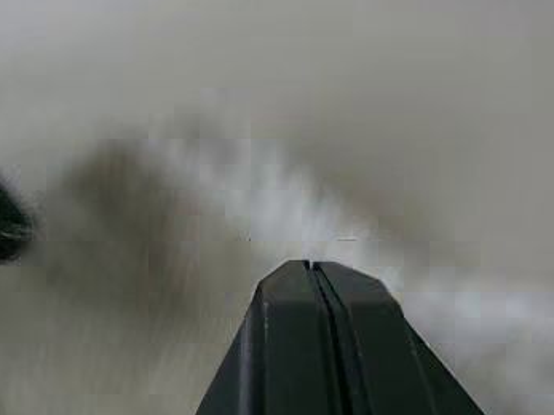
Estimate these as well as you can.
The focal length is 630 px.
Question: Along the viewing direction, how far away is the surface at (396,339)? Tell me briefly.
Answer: Maybe 2.8 inches.

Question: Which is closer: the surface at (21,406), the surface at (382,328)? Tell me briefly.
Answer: The surface at (382,328) is nearer the lens.

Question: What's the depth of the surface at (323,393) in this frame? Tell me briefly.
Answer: It's roughly 2.6 inches from the lens.

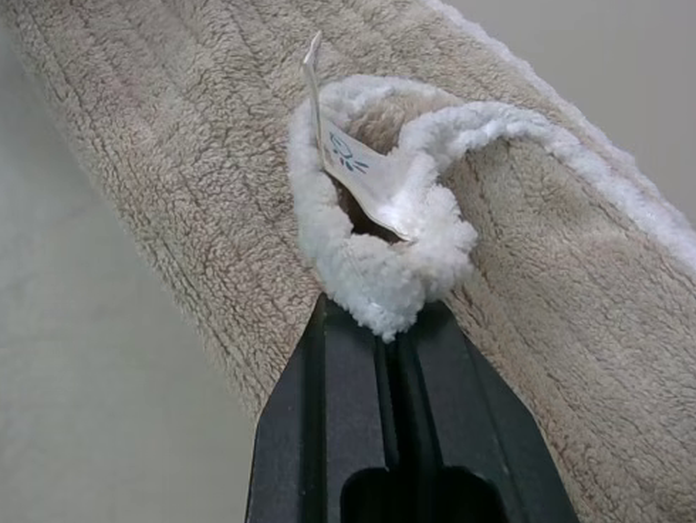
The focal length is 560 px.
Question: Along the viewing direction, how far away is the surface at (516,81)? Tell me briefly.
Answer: Maybe 6.1 inches.

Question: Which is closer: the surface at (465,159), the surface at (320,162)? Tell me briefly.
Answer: The surface at (320,162) is nearer the lens.

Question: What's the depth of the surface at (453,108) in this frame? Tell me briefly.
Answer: It's roughly 4.6 inches from the lens.

